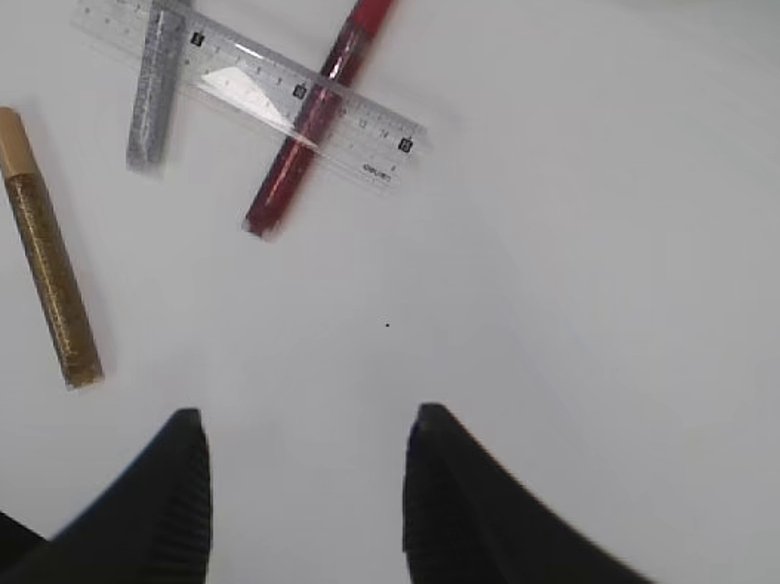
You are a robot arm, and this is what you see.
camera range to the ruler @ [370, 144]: 301 mm
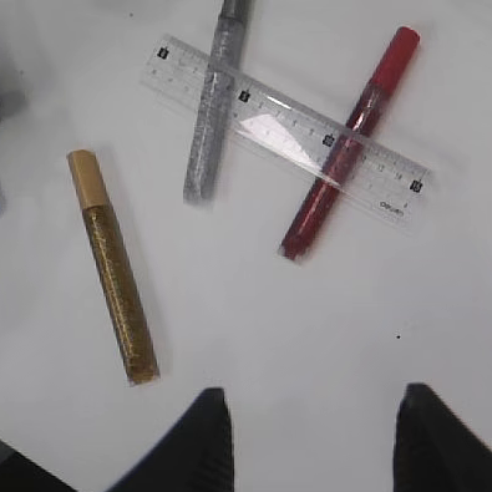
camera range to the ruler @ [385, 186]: 304 mm
